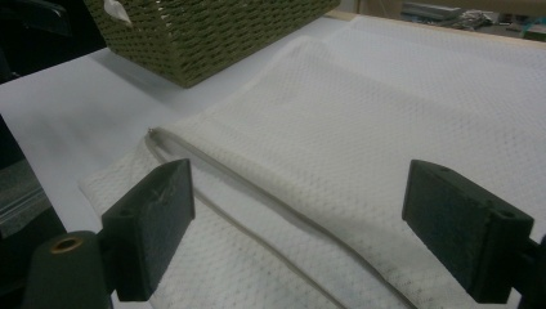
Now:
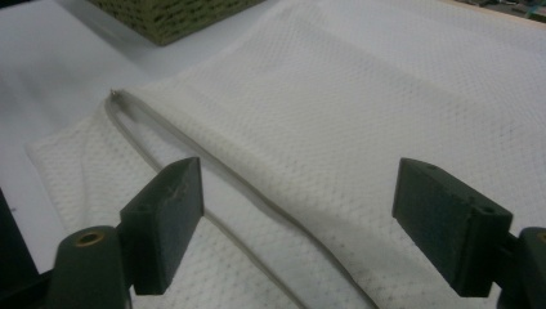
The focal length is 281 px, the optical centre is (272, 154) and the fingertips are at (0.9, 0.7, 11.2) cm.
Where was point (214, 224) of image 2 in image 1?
[251, 238]
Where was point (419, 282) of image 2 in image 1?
[444, 274]
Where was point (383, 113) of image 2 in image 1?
[393, 131]
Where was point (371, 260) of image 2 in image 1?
[398, 258]
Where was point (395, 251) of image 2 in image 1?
[420, 248]
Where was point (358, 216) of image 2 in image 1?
[382, 222]
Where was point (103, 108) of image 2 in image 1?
[144, 144]
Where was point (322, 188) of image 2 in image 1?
[345, 199]
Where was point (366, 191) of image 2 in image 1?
[386, 200]
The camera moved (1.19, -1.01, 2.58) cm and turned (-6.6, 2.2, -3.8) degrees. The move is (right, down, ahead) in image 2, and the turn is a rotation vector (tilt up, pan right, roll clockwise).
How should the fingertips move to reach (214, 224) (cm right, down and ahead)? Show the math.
Match in image 1: (251, 238)
Lens distortion: small
Corrected for the turn = (251, 238) rotated by (6.6, -2.2, 3.8) degrees = (236, 202)
Shift in x = 236 − 214 = 22 px
Pixels from centre = 236 − 272 = -36 px
Depth = (focal length × move right − pixels from centre × move ahead) ÷ shift = (281 × 1.19 − (-36) × 2.58) ÷ 22 = (334.39 − (-92.88)) ÷ 22 = 427.27 ÷ 22 = 19.4 cm
Right of the camera = (x − centre x) × depth ÷ focal length = (214 − 272) × 19.4 ÷ 281 = -4.0 cm
Down from the camera = (y − centre y) × depth ÷ focal length = (224 − 154) × 19.4 ÷ 281 = 4.8 cm
Offset = (right, down, depth) − fingertips = (-4.0, 4.8, 19.4) − (0.9, 0.7, 11.2) = (-4.9, 4.1, 8.2) cm
Would the fingertips close on that exact spot? no
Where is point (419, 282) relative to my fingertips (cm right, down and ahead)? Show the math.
Match in image 1: (444, 274)
Lens distortion: small
Corrected for the turn = (444, 274) rotated by (6.6, -2.2, 3.8) degrees = (416, 245)
Shift in y = 245 − 282 = -37 px
Pixels from centre = 245 − 154 = 91 px
Depth = (focal length × move down − pixels from centre × move ahead) ÷ shift = (281 × (-1.01) − 91 × 2.58) ÷ (-37) = (-283.81 − 234.78) ÷ (-37) = -518.59 ÷ (-37) = 14.0 cm
Right of the camera = (x − centre x) × depth ÷ focal length = (419 − 272) × 14.0 ÷ 281 = 7.3 cm
Down from the camera = (y − centre y) × depth ÷ focal length = (282 − 154) × 14.0 ÷ 281 = 6.4 cm
Offset = (right, down, depth) − fingertips = (7.3, 6.4, 14.0) − (0.9, 0.7, 11.2) = (6.4, 5.7, 2.8) cm
Would the fingertips close on that exact spot? no
